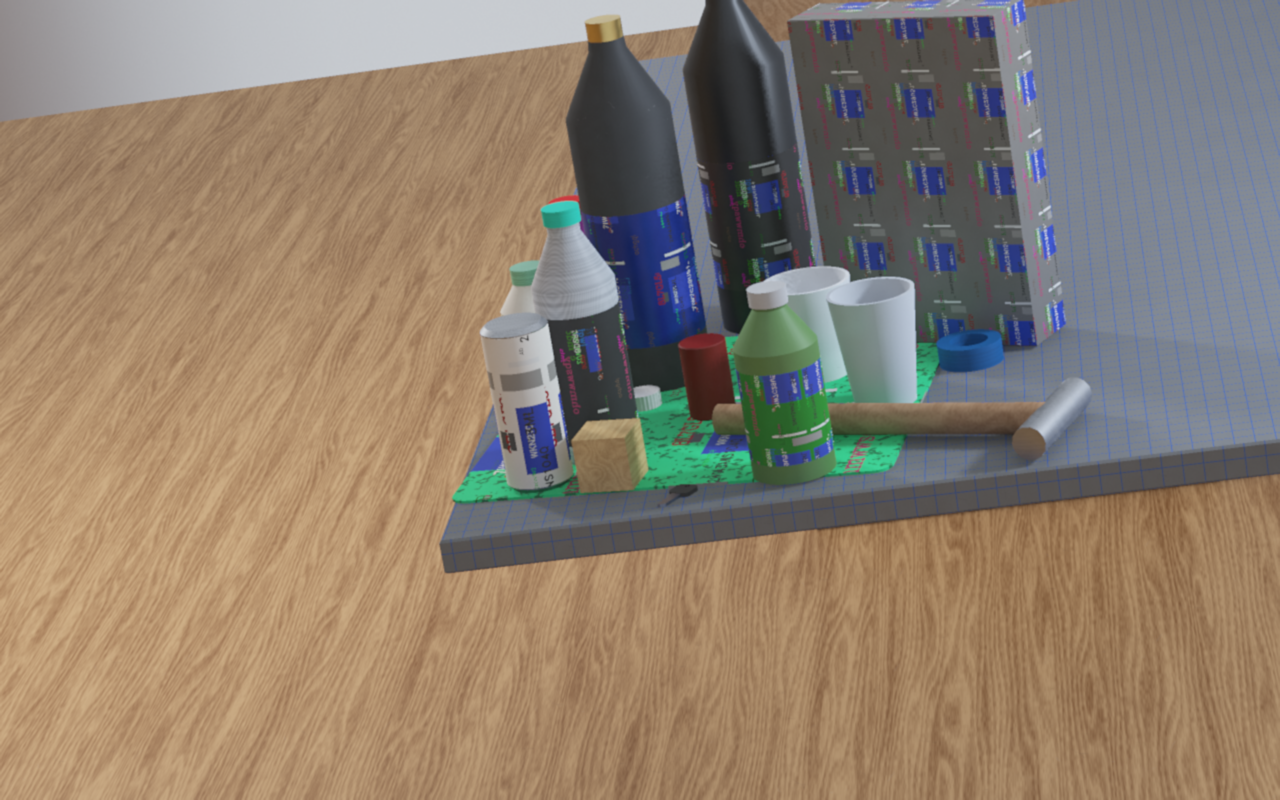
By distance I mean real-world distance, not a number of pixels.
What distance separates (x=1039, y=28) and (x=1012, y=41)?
115.7cm

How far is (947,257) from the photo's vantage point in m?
3.06

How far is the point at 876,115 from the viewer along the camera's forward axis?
10.007 feet

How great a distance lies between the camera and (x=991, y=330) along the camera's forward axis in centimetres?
305.1

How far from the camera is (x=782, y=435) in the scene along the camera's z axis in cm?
281.1

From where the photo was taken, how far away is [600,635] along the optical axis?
4.41m

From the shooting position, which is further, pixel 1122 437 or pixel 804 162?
pixel 804 162

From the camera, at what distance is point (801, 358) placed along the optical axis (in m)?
2.80

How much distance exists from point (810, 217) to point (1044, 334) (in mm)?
527

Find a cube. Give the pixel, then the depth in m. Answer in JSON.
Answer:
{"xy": [609, 455], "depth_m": 2.864}

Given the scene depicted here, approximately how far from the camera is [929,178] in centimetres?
304.4

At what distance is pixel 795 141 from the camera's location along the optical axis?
318.8 cm

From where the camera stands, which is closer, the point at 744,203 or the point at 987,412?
the point at 987,412

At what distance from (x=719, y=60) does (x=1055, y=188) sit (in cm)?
49.3

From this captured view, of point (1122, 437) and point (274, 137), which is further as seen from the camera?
point (274, 137)

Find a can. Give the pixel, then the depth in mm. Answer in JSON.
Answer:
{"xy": [527, 402], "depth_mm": 2872}

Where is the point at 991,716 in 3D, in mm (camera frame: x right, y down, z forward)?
(379, 341, 3997)

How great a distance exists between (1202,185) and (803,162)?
0.47 meters

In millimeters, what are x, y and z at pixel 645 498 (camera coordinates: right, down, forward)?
(4, 76, 2853)
